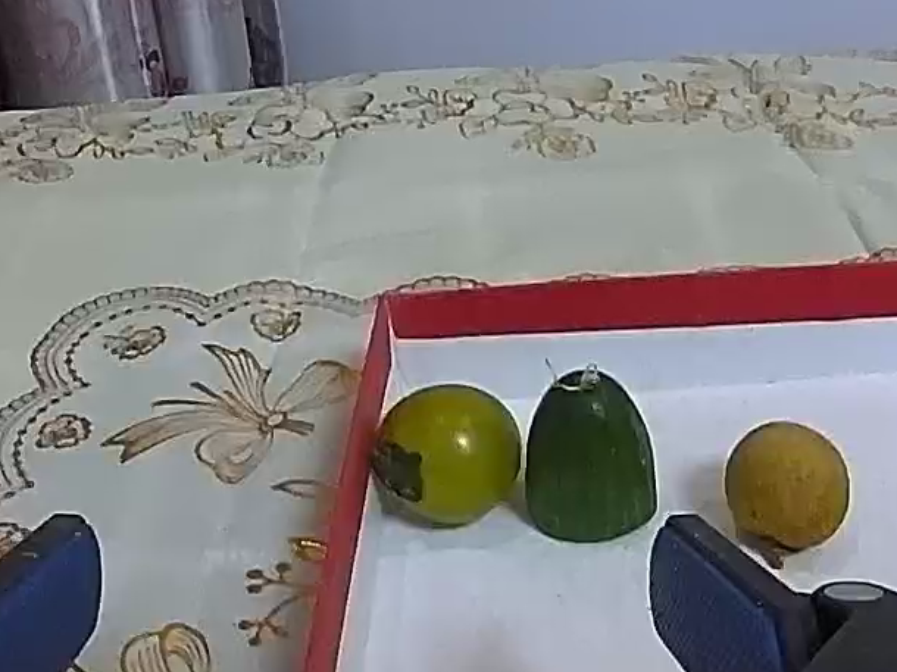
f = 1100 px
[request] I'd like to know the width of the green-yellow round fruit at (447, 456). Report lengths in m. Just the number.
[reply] 0.035
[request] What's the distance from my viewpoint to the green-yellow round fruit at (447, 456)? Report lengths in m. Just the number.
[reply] 0.253
